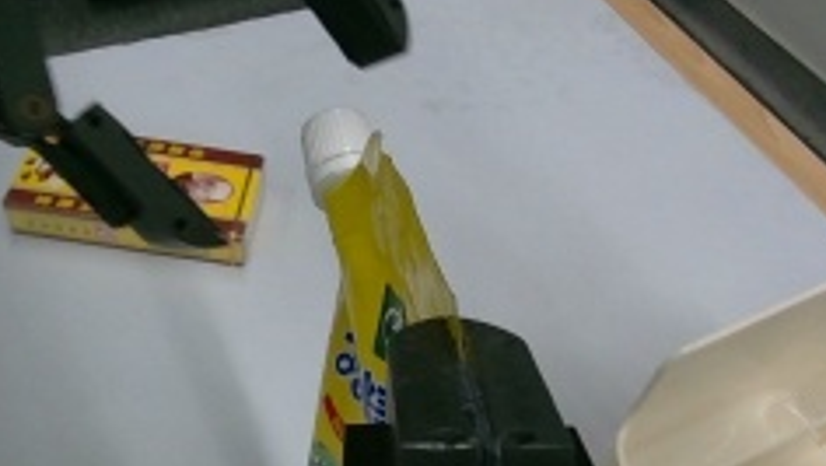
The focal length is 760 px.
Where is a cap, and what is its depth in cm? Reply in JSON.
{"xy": [337, 141], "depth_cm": 19.5}
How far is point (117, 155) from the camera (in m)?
0.16
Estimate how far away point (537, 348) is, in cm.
38.2
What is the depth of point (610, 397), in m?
0.37
